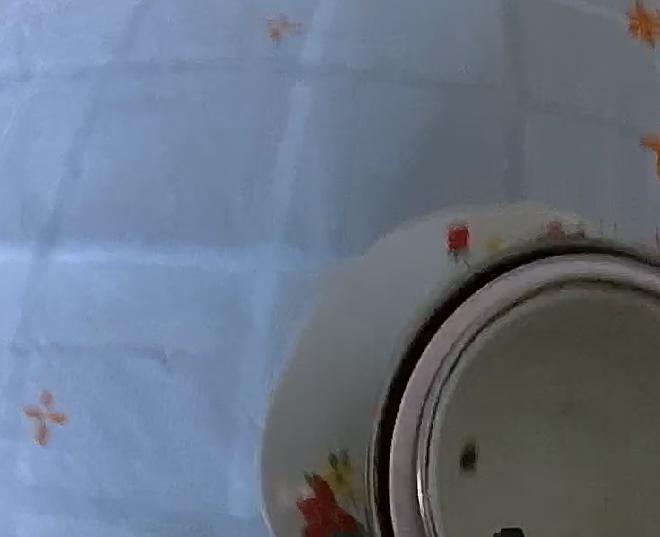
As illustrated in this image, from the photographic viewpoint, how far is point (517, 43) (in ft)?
0.92

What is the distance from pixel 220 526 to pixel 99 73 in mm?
235

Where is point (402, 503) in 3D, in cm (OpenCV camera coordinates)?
(1.4, 4.6, 10.1)

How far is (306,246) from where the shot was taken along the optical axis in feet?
0.75

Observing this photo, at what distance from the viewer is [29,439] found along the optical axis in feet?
0.65

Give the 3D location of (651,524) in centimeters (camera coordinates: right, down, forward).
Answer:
(9.3, 7.1, 12.6)

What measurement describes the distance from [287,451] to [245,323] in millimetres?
69

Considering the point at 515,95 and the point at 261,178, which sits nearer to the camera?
the point at 261,178

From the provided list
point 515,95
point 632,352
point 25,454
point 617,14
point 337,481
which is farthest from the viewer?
point 617,14

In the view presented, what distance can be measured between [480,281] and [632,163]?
19.2 cm

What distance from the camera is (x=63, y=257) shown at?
0.747 feet

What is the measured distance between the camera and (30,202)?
240 millimetres

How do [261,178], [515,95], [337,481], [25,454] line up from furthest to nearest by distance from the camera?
[515,95]
[261,178]
[25,454]
[337,481]

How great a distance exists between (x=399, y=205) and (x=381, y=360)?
0.08 meters

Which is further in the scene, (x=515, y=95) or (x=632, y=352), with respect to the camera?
(x=515, y=95)

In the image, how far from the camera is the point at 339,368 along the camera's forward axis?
0.562 ft

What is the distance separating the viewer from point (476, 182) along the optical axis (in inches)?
9.54

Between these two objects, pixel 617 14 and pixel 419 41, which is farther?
pixel 617 14

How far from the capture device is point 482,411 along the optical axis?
0.14 metres

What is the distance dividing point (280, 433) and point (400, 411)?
63 mm

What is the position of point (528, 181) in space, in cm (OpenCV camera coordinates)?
(9.0, -4.3, 24.4)

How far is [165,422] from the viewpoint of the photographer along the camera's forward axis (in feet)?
0.66

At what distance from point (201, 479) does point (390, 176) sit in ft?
0.49
